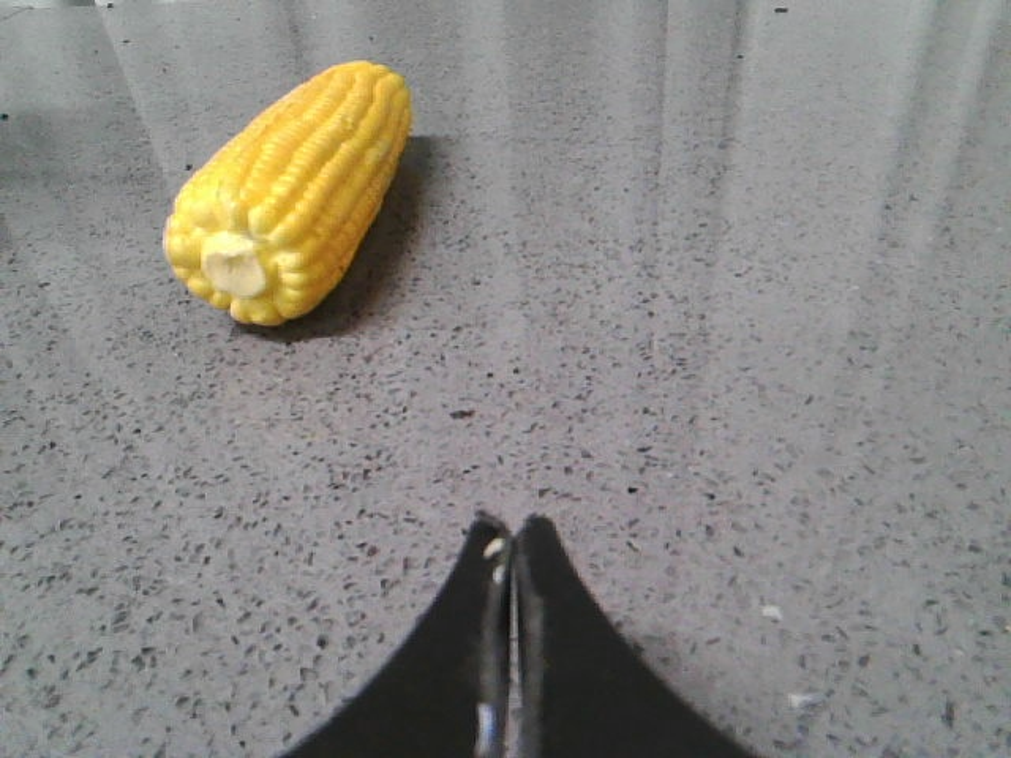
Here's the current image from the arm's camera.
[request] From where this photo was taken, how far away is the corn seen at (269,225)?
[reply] 8.3 inches.
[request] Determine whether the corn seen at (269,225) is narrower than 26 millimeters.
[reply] No.
